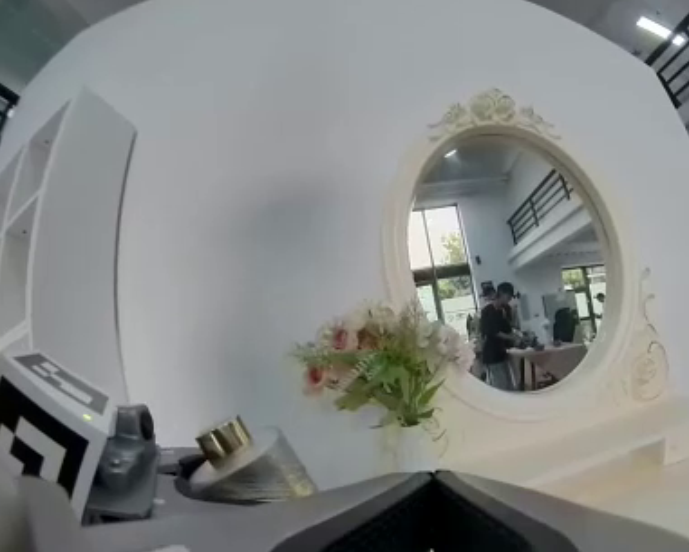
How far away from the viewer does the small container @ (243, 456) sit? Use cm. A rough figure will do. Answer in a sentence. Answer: Along the camera's viewing axis, the small container @ (243, 456) is 14 centimetres out.
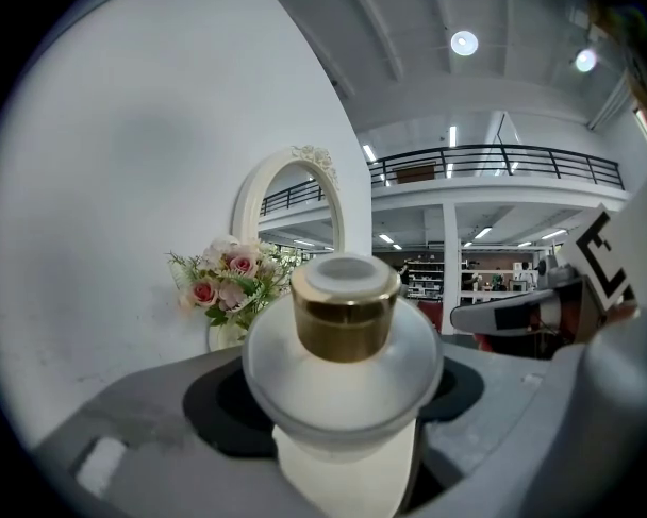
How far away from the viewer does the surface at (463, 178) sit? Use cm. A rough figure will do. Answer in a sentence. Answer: Along the camera's viewing axis, the surface at (463, 178) is 208 centimetres out.
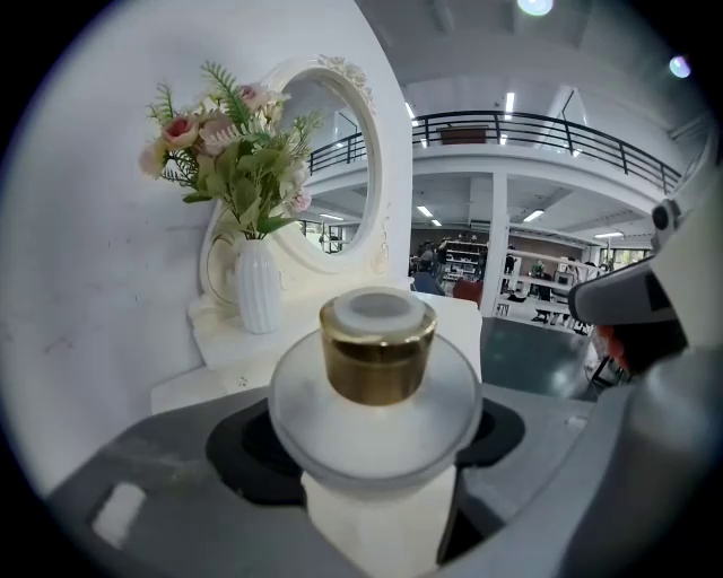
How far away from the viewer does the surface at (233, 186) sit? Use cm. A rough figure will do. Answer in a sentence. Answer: Along the camera's viewing axis, the surface at (233, 186) is 14 centimetres out.
